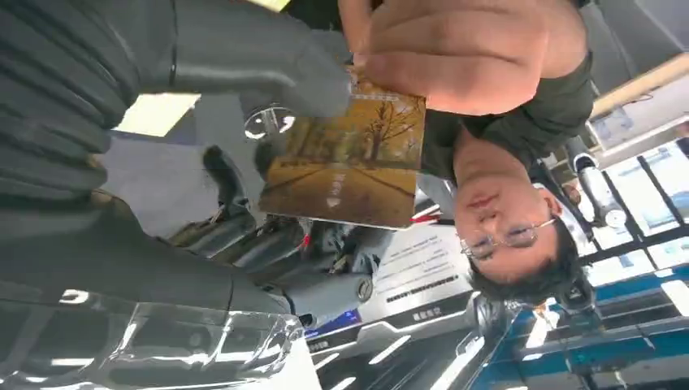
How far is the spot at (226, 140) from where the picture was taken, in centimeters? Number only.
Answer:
162.6
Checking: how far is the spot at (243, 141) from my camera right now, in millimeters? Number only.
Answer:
1692
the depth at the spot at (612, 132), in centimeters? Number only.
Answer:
216.7
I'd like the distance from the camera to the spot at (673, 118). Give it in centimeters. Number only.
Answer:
190.3
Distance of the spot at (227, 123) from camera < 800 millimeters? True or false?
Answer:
false
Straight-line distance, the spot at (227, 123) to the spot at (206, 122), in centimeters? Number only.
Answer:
10.4
